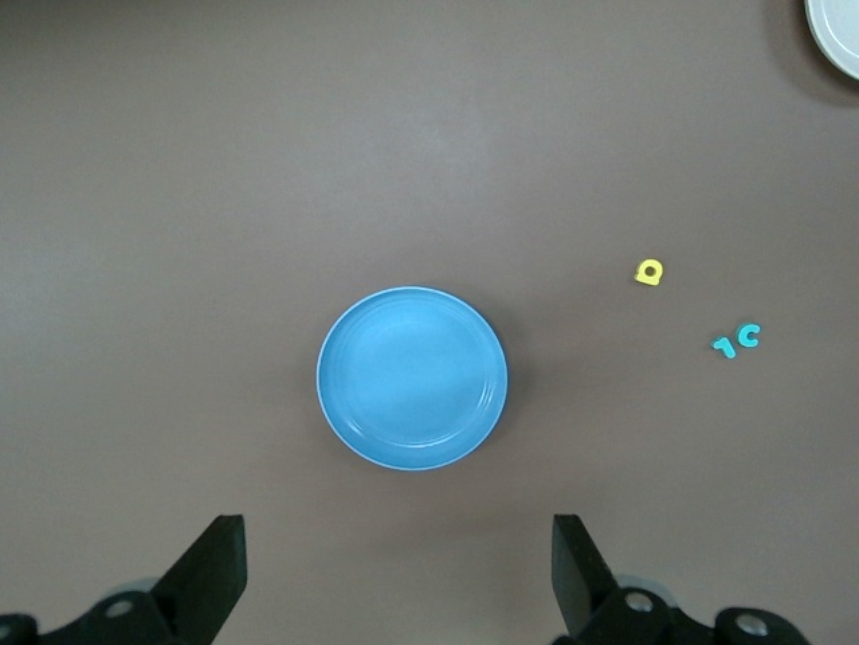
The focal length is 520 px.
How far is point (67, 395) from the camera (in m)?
0.57
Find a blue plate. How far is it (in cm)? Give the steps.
Position in the image: (412, 366)
Edges: (317, 378), (506, 378)
Size in the image = 506 - 317 = 189 px
Real size ≈ 19.7 cm
Distance from the camera = focal length · real size / size in the image = 520 · 19.7 / 189 = 54.2 cm
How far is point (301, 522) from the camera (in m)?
0.60
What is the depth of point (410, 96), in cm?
50.9
